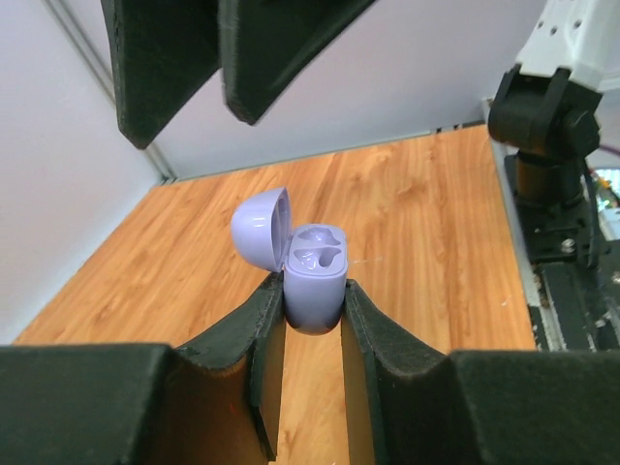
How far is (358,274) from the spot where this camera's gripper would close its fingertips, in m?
0.304

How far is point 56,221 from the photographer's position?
689mm

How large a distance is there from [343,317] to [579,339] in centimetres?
28.6

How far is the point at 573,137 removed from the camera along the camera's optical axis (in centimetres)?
33.6

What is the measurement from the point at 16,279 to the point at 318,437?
1.932ft

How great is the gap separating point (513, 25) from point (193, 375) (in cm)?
73.2

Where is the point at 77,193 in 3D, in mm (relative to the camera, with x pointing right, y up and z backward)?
(-467, 83, -731)

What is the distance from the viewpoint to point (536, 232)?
1.302ft

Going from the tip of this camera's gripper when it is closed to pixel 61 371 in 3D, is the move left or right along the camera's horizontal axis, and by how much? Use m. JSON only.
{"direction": "left", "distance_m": 0.021}

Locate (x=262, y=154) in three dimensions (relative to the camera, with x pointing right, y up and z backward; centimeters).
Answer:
(-12.3, 18.5, -86.3)

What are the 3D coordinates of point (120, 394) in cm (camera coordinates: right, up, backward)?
(-1.7, -1.4, -3.3)

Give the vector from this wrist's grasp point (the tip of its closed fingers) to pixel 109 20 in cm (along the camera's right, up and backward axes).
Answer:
(-8.2, 10.4, 0.0)

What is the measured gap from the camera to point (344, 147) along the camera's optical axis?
80.5 centimetres

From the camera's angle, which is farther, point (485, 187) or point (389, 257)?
point (485, 187)

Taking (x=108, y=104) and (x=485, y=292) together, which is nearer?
(x=485, y=292)

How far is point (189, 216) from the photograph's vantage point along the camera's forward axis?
2.314 ft

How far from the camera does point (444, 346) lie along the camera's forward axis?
342 mm

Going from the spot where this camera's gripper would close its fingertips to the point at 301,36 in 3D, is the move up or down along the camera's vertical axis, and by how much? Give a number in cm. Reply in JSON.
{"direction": "up", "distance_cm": 8.6}

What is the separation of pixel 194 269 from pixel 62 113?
0.445 meters

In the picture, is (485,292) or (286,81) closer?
(286,81)

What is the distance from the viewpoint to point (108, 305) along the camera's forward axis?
0.567m

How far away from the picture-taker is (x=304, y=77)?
0.722m

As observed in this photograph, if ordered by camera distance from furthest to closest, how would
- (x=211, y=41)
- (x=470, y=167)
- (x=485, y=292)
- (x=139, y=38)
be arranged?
(x=470, y=167) → (x=485, y=292) → (x=211, y=41) → (x=139, y=38)

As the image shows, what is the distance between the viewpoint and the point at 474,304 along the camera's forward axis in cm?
36.5

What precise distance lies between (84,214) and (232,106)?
2.505 ft

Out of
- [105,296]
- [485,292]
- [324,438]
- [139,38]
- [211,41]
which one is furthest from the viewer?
[105,296]

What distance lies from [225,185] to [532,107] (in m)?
0.561
